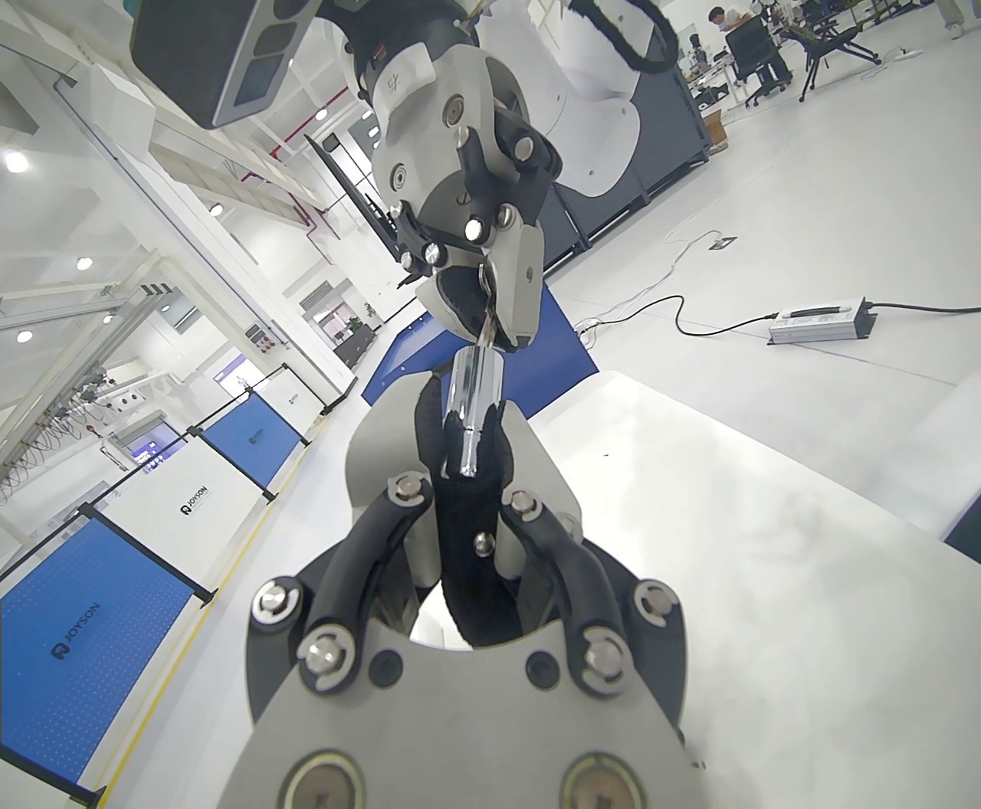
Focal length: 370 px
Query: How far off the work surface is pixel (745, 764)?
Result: Its height is 0.0 inches.
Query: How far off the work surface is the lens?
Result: It's 12.1 inches up.
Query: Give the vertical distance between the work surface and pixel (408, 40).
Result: Its height is 15.4 inches.
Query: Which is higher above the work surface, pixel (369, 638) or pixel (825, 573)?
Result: Pixel (369, 638) is higher.
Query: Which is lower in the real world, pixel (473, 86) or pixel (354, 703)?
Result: Pixel (354, 703) is lower.
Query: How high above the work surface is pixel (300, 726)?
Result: Its height is 10.6 inches.
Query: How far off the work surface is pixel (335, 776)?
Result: It's 10.4 inches up.
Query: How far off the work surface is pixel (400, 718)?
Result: Its height is 10.3 inches.
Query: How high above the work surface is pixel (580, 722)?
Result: It's 9.6 inches up.
